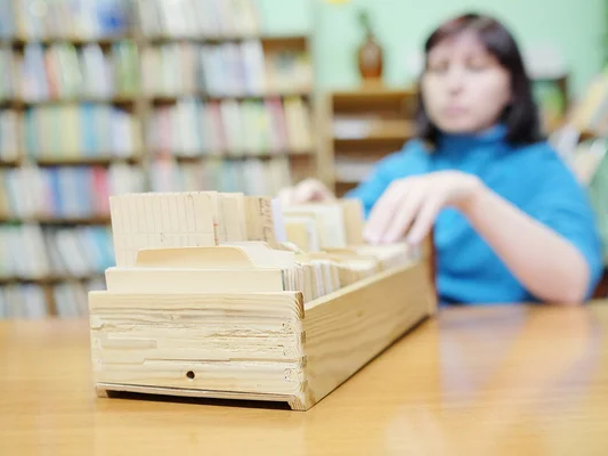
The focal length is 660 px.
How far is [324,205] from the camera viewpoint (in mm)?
924

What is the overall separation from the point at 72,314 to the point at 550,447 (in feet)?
11.8

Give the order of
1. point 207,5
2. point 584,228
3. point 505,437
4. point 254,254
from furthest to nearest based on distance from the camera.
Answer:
point 207,5 > point 584,228 > point 254,254 > point 505,437

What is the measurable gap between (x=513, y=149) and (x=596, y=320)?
2.40 feet

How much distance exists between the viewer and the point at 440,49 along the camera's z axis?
1.50m

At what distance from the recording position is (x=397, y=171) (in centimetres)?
179

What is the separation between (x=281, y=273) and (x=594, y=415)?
0.27m

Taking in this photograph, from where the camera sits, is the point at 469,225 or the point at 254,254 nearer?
the point at 254,254

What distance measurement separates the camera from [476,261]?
1.51 metres

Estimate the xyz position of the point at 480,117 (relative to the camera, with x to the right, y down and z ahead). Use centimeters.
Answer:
(41, -26, 154)

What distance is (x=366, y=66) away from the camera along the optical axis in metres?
3.79

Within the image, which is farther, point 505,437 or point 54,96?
point 54,96

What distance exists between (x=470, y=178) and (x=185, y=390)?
2.15 feet

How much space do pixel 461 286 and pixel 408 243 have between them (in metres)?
0.56

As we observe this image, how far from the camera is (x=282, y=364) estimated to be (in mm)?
545

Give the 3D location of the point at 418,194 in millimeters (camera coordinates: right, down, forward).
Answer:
(163, -48, 943)

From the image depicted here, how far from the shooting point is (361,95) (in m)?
3.74

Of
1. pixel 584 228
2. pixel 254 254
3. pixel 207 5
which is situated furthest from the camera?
pixel 207 5

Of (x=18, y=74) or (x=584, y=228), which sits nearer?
(x=584, y=228)

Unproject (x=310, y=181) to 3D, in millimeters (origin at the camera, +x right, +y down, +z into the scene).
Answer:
(14, -94, 1347)

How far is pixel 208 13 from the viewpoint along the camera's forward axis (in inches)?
145

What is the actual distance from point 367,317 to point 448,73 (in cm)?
90

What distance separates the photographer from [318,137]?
3.69 meters
